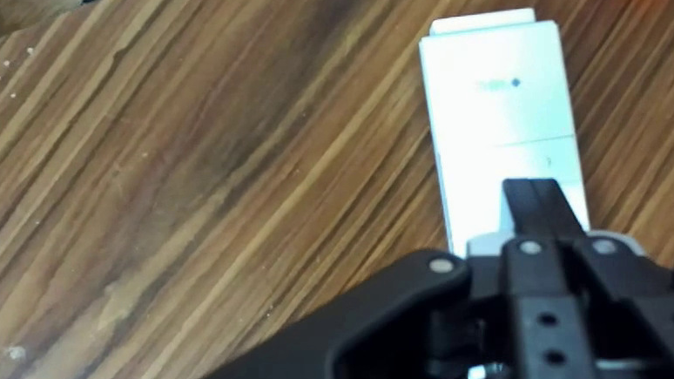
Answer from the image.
camera range to the spot at pixel x=165, y=248: 21.0 centimetres.
camera range to the spot at pixel x=485, y=275: 12.6 centimetres.
the spot at pixel x=165, y=352 to the spot at pixel x=538, y=85 straight line: 14.1 centimetres.
depth at the spot at pixel x=178, y=148: 21.1 centimetres.
the spot at pixel x=663, y=163 distance from lens: 19.8 centimetres.
the spot at pixel x=165, y=352 range from camera: 20.9 centimetres.
